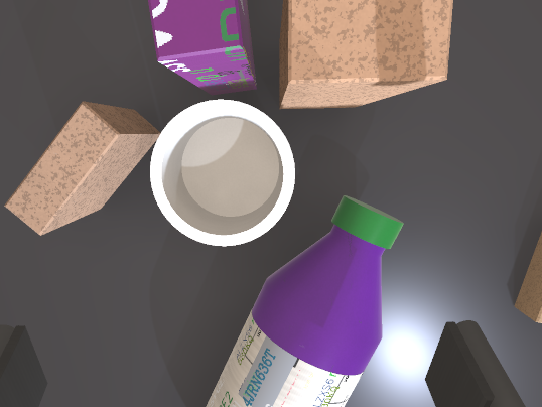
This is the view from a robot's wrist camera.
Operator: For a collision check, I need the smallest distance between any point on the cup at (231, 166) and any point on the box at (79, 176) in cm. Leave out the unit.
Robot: 0.9
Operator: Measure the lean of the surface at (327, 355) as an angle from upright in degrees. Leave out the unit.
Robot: 83
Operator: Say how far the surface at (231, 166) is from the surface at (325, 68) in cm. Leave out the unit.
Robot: 12.7
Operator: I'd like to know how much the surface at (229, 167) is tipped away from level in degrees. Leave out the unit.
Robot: 0
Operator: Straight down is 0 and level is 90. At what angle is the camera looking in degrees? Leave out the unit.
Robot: 9
